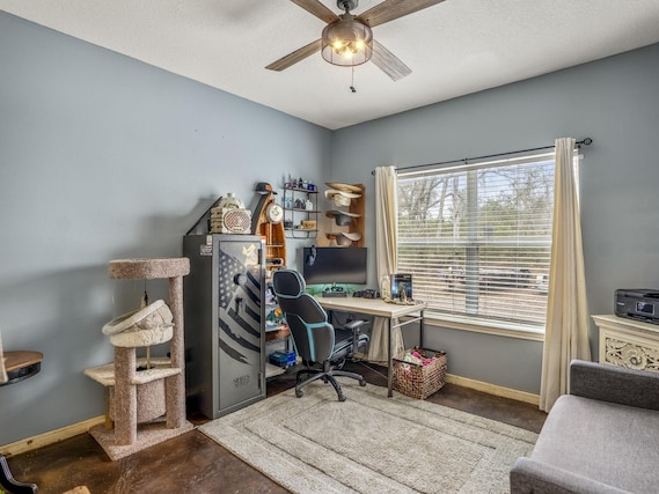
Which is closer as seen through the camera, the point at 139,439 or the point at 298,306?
the point at 139,439

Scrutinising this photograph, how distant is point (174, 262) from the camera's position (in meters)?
2.44

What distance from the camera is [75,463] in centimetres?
214

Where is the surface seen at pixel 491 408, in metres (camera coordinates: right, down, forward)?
(1.25, 1.25, 2.72)

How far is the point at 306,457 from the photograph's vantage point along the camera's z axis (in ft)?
6.96

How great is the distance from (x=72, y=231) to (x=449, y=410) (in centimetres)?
296

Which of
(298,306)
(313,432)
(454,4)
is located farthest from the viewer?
(298,306)

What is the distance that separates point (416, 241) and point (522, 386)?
1.58 m

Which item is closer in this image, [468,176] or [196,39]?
[196,39]

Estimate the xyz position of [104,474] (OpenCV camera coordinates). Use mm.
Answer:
(-1236, 1258, 2028)

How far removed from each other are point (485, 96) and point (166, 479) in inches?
143

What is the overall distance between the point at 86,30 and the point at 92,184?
0.98 meters

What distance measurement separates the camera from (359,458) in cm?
210

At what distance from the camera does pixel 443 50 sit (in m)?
2.47

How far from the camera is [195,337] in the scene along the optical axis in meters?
2.77

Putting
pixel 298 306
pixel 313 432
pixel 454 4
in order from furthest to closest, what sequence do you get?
pixel 298 306, pixel 313 432, pixel 454 4

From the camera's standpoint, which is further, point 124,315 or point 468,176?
point 468,176

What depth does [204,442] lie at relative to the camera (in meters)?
2.33

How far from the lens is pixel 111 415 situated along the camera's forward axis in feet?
8.05

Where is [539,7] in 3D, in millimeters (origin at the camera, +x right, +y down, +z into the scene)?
(1206, -1377, 2018)

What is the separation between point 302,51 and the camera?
2.03 meters

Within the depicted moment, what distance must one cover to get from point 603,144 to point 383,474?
2.70 meters

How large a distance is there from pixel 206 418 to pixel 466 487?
1.80 meters
